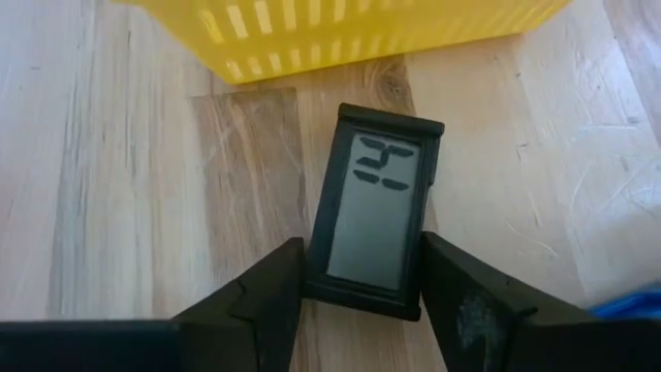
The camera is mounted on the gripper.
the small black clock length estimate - 60 mm
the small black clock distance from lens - 100 mm
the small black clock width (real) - 32 mm
